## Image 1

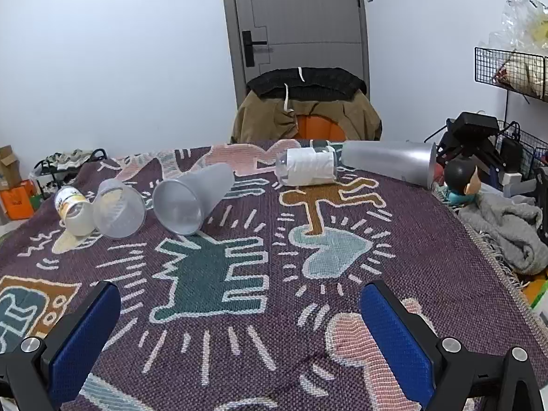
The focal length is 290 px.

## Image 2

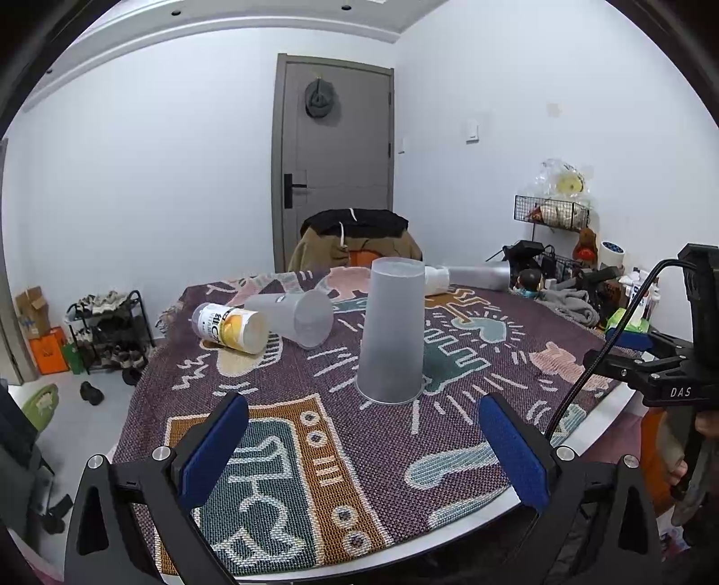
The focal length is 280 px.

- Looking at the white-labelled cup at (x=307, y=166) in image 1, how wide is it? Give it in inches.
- About 2.6 inches.
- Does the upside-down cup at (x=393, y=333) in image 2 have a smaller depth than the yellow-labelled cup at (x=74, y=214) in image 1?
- Yep.
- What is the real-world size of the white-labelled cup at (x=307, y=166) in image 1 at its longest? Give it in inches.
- About 4.2 inches.
